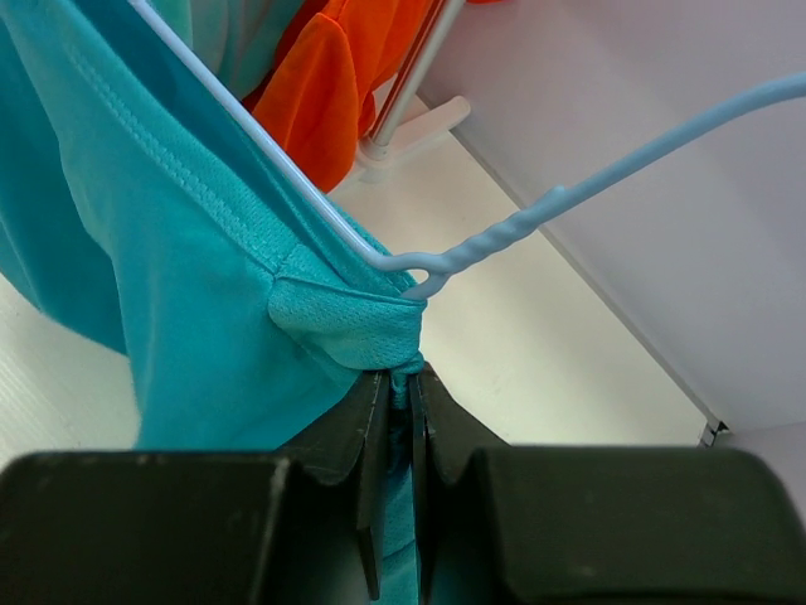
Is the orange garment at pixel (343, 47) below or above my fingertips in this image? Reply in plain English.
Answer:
The orange garment at pixel (343, 47) appears above the fingertips in the image.
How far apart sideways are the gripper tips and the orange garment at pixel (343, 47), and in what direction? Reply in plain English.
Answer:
The arm's lateral step to align the jaws with the orange garment at pixel (343, 47) is 0.033 m left.
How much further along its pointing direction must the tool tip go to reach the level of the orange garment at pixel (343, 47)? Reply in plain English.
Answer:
Looking down the gripper's axis, the fingertips are behind the orange garment at pixel (343, 47) by 0.207 m.
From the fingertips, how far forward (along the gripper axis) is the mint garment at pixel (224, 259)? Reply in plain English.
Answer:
The axial distance from the jaws to the mint garment at pixel (224, 259) is 0.019 m.
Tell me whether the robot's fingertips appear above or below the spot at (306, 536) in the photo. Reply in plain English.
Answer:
In the photo, the robot's fingertips are above the spot at (306, 536).
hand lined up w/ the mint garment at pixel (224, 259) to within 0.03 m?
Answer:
no
